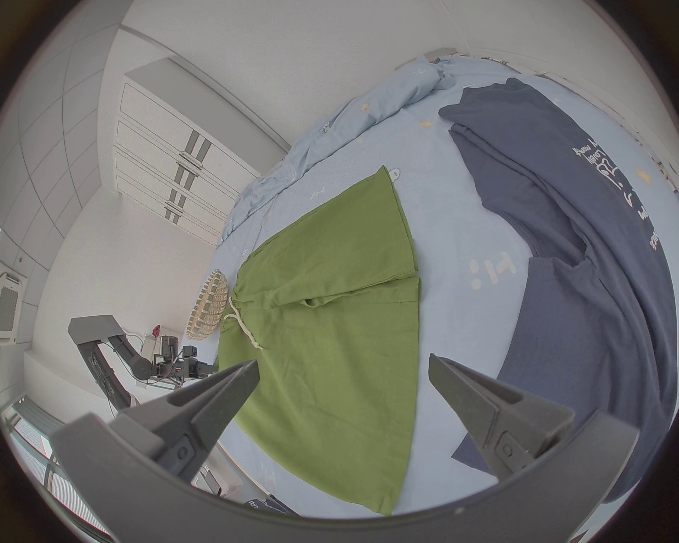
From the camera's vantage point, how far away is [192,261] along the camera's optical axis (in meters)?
2.710

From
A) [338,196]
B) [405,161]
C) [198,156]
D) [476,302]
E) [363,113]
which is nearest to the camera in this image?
[476,302]

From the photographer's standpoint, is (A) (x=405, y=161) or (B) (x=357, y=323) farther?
(A) (x=405, y=161)

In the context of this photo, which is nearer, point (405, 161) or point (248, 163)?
point (405, 161)

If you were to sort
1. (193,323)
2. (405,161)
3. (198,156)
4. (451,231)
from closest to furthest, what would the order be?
(451,231)
(405,161)
(193,323)
(198,156)

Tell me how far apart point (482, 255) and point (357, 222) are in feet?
0.661

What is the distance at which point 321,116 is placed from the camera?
1243 mm

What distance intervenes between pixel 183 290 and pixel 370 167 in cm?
364.5

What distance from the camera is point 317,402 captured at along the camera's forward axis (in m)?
0.204

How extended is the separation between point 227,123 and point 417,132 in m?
1.550

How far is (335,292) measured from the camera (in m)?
0.246

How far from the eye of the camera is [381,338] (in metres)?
0.196

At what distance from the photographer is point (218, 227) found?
6.113 feet

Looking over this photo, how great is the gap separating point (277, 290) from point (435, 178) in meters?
0.325

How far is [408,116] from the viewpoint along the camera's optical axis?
39.0 cm

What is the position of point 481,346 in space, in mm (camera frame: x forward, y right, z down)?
(135, 131, 69)

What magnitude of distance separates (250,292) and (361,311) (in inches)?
10.92

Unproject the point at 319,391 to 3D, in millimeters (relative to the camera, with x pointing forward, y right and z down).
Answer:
(211, -25, 154)

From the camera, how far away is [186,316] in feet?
8.497

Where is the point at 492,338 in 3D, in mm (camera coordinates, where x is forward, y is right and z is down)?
(132, 141, 61)

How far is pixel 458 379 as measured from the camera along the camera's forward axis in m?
0.062

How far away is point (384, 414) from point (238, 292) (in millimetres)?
423

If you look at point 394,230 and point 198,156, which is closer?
point 394,230
